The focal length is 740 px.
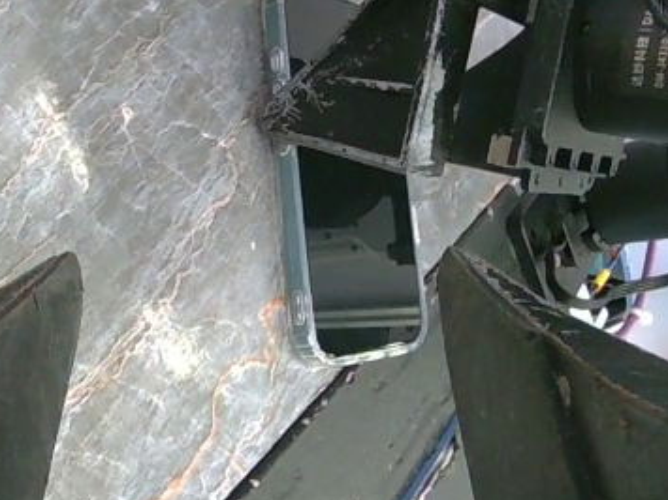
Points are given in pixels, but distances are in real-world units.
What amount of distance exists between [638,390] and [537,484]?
0.91 inches

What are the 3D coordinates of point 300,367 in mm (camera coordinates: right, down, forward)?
(-13, 43, 278)

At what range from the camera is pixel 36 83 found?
20.3cm

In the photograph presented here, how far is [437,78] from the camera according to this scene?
208 millimetres

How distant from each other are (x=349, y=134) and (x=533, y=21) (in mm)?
65

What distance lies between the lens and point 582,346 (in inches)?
3.97

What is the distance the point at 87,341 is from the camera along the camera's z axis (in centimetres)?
20.8

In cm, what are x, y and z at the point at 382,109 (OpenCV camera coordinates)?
(1.5, -4.4, 23.0)

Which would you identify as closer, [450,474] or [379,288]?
[379,288]

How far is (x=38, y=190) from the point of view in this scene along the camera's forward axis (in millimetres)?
200

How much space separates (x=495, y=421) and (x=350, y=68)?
5.88 inches

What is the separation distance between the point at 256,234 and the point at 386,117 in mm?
68

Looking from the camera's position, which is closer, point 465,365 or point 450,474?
point 465,365

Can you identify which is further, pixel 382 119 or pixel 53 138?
pixel 382 119

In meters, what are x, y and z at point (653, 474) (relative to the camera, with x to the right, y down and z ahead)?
(0.029, 0.020, 0.072)

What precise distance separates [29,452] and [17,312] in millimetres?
24

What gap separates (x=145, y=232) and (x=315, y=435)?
4.02 inches

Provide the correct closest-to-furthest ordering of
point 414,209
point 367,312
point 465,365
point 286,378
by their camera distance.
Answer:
point 465,365 < point 286,378 < point 367,312 < point 414,209

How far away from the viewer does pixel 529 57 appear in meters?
0.214

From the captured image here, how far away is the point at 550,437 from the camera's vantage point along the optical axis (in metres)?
0.097

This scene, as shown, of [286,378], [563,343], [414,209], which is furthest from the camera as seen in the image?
[414,209]

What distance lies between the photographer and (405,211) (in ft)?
1.058

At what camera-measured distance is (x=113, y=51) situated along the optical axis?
22.5 centimetres
